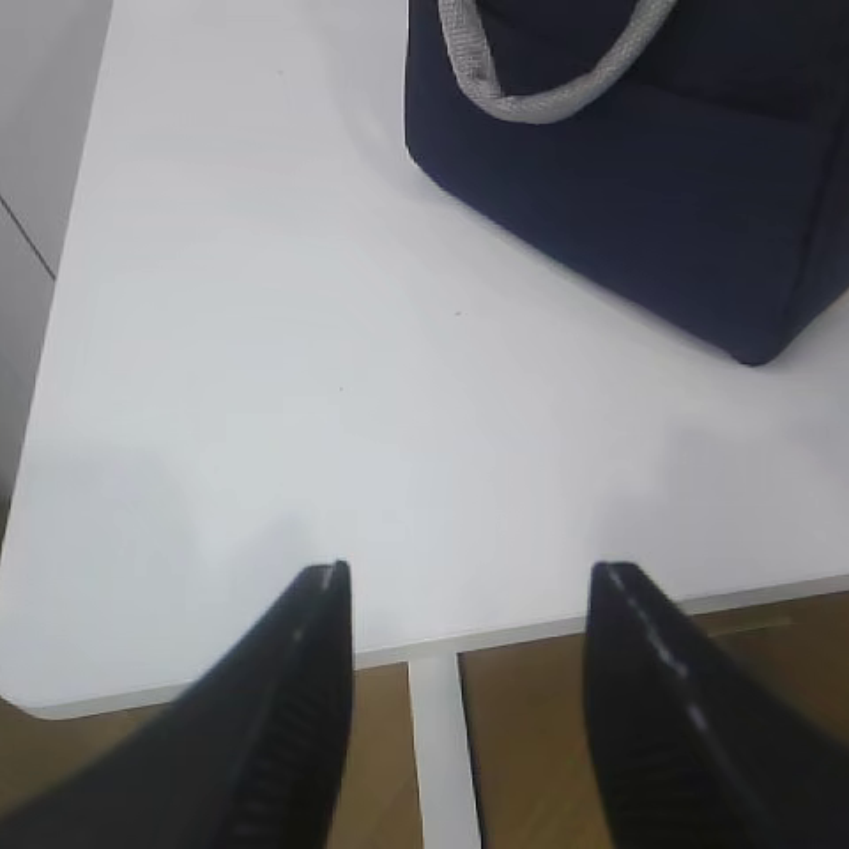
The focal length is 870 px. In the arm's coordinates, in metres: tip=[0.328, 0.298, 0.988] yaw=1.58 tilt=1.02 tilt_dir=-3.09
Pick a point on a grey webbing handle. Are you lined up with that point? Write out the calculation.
Grey webbing handle: at (466, 39)
Spot straight below the gripper: (497, 838)
Offset right in the picture ≈ -0.003 m
Offset up in the picture ≈ 0.239 m
Picture right, in the arm's axes = (cos(yaw), sin(yaw)) = (cos(1.58), sin(1.58)) = (-0.009, 1.000)
Picture up, in the arm's axes = (-sin(yaw), cos(yaw)) = (-1.000, -0.009)
Move = offset right · picture right + offset up · picture up = -0.003 · (-0.009, 1.000) + 0.239 · (-1.000, -0.009) = (-0.239, -0.005) m
Target = tip + move = (0.328, 0.298) + (-0.239, -0.005) = (0.089, 0.293) m
Length of the move = √((-0.239)² + (-0.005)²) = 0.239 m
Lined up (within 0.02 m)? 0.239 ≥ 0.02, so no
